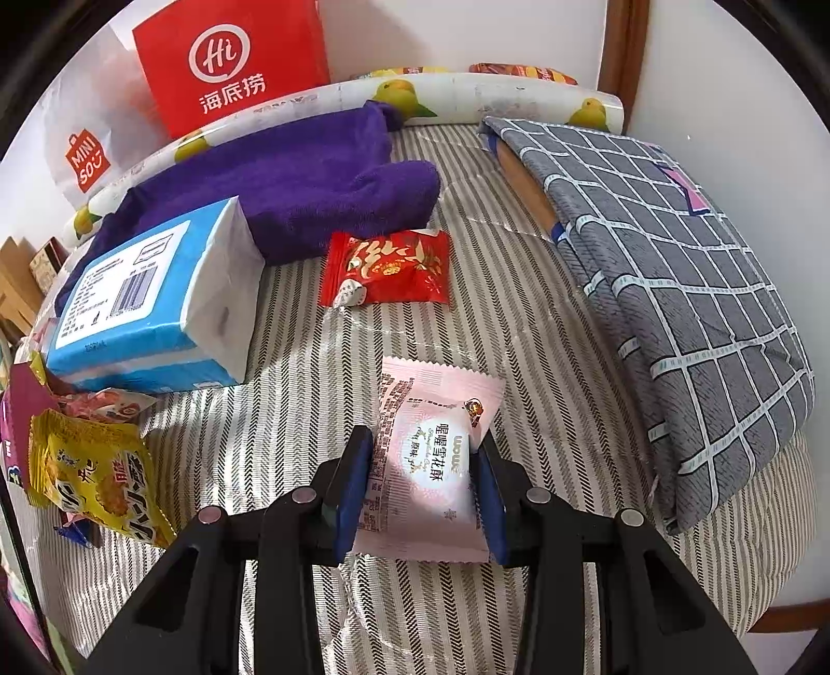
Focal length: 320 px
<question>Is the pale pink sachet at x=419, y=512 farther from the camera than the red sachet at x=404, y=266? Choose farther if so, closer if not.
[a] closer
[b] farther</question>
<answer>[a]</answer>
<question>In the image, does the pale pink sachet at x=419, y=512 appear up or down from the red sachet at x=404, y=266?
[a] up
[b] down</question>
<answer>[b]</answer>
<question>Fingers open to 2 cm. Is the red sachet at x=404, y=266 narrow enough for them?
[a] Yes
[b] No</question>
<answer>[b]</answer>
